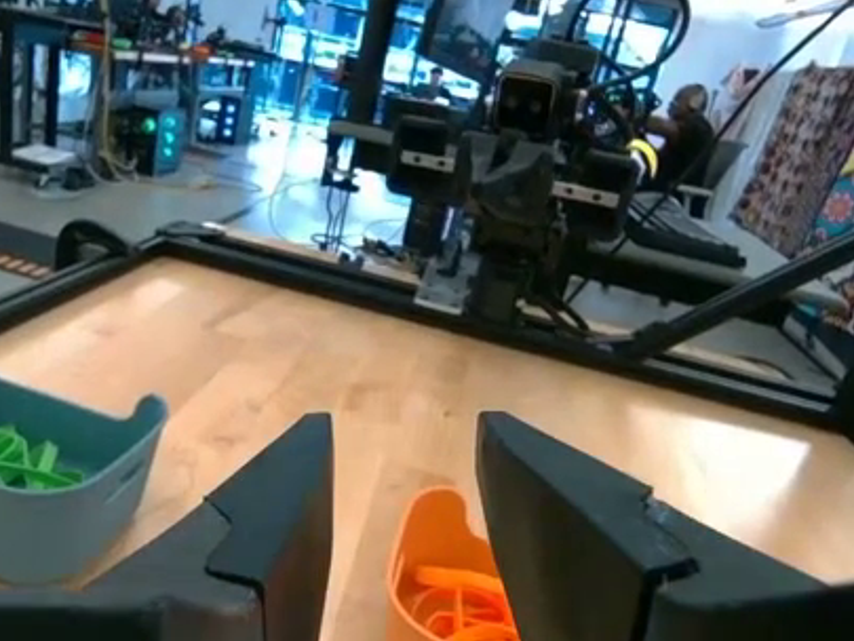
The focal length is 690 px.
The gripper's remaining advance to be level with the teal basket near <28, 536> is 0.131 meters.
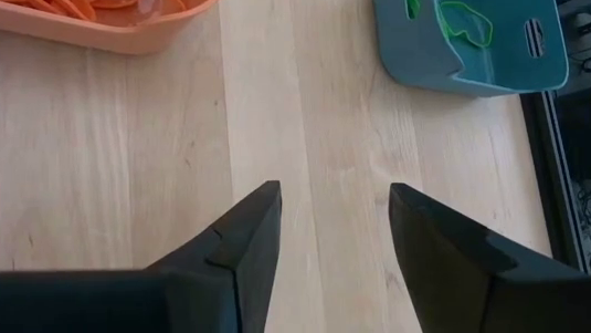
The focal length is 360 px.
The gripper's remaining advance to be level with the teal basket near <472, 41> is 0.224 meters.
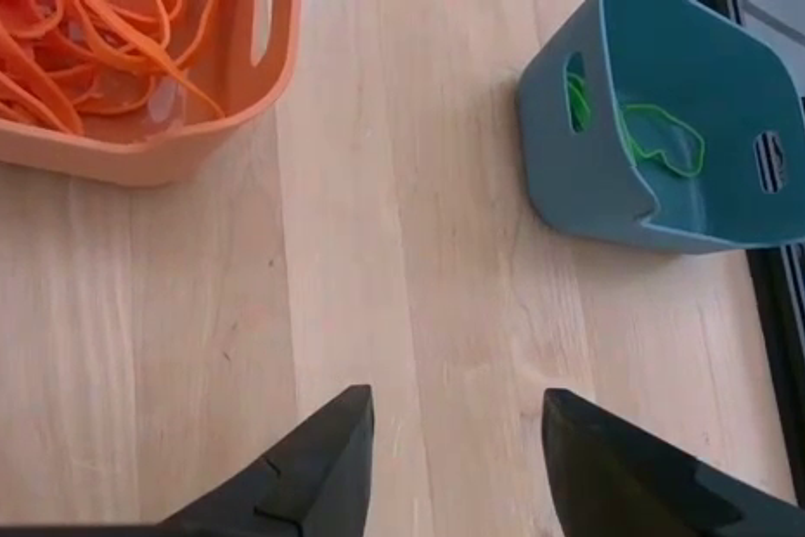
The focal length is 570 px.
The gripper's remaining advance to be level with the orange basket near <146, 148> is 0.037 meters.
